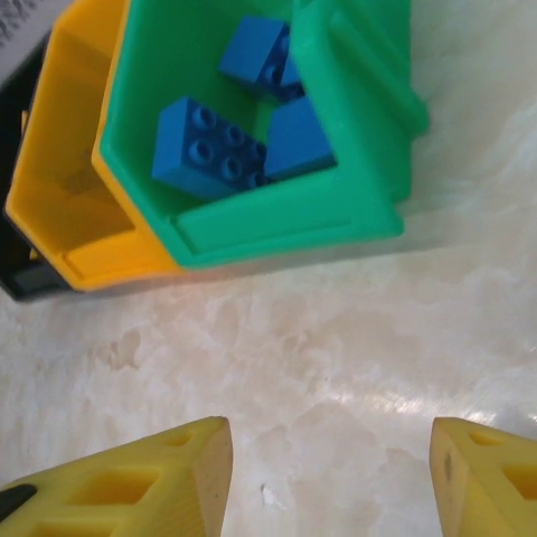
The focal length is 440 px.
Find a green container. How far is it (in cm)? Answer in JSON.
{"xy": [349, 44], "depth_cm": 13.0}
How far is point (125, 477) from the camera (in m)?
0.070
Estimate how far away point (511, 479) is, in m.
0.069
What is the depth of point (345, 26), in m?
0.125
